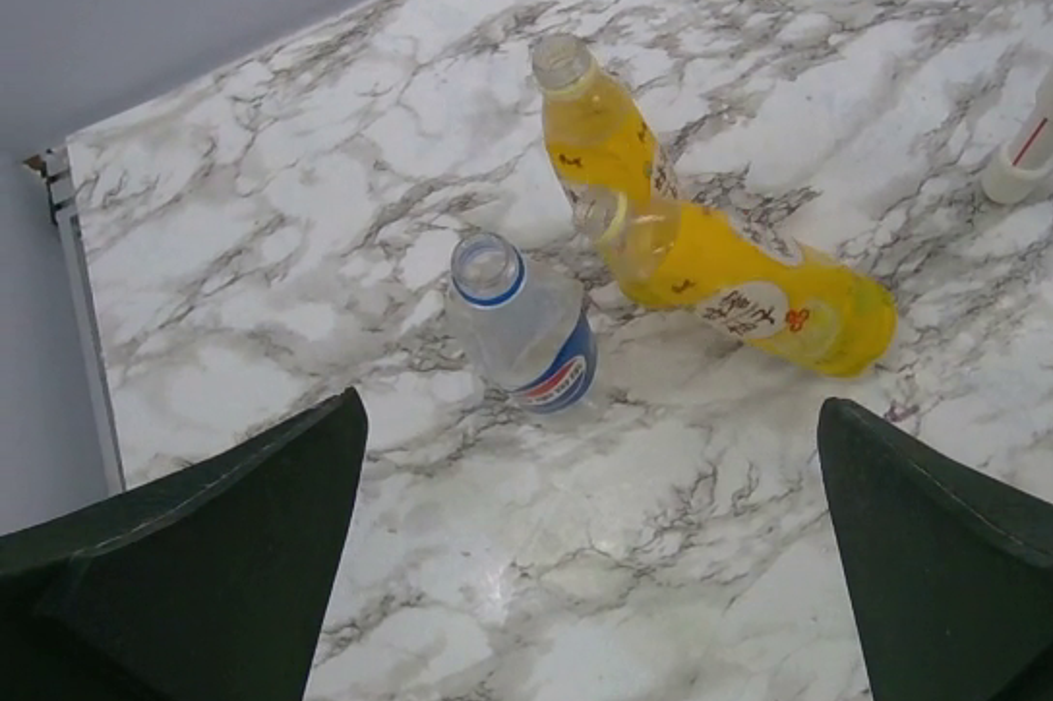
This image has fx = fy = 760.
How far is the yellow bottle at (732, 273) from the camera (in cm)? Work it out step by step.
True span ≈ 5.8 cm
Edge pixels: (710, 323), (754, 228)
Span in the image = √((754 − 710)² + (323 − 228)²) = 105 px
Depth = focal length × true span / span in the image = 760 × 5.8 / 105 = 42.0 cm
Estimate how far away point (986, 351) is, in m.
0.51
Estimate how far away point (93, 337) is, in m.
0.59
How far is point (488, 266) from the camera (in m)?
0.32
